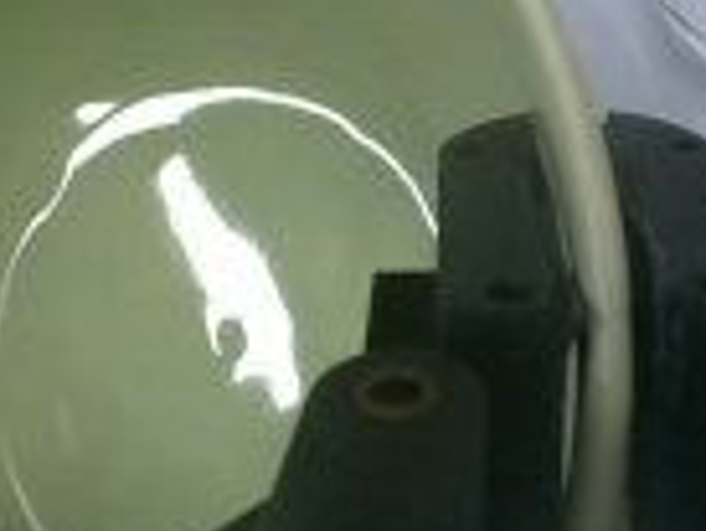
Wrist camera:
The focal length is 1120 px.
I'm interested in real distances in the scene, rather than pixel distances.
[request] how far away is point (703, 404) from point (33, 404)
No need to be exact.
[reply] ~11 centimetres
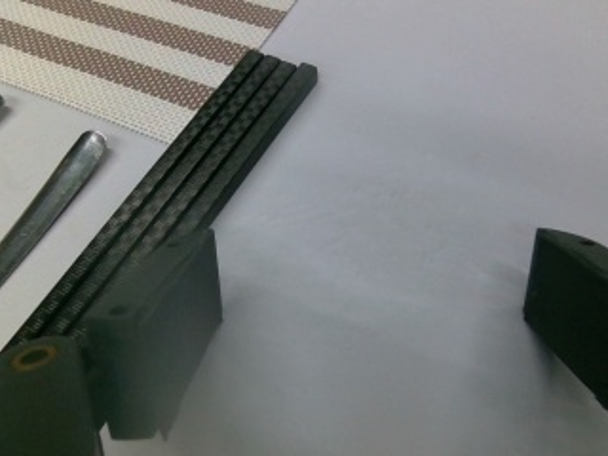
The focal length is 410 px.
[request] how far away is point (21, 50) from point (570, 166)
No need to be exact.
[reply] ~19 centimetres
